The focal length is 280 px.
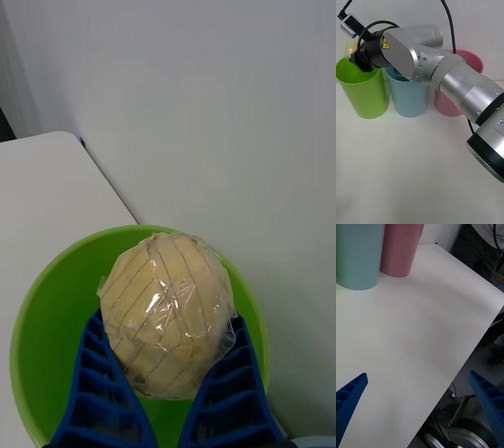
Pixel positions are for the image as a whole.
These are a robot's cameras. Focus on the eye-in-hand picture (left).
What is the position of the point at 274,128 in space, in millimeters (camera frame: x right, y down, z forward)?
(88, -78, 227)

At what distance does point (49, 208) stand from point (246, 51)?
406 millimetres

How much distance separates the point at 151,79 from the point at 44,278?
0.901 feet

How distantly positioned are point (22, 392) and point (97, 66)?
468mm

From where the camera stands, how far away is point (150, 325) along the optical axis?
0.313 ft

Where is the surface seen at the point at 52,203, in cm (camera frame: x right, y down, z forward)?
(-21.3, -3.8, 50.5)

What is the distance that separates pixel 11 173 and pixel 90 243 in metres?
0.422

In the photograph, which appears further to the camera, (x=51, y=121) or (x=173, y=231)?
(x=51, y=121)

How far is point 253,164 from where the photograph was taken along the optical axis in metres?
0.257

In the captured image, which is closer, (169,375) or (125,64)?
(169,375)

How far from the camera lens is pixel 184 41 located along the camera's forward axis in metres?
0.276

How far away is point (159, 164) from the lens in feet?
1.291

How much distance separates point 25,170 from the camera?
54.5 cm

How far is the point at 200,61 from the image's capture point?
267mm

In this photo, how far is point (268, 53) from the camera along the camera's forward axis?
21.0 cm

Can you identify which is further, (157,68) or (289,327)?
(157,68)

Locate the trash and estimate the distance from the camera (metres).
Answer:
(166, 315), 0.095 metres

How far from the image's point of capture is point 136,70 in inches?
14.22
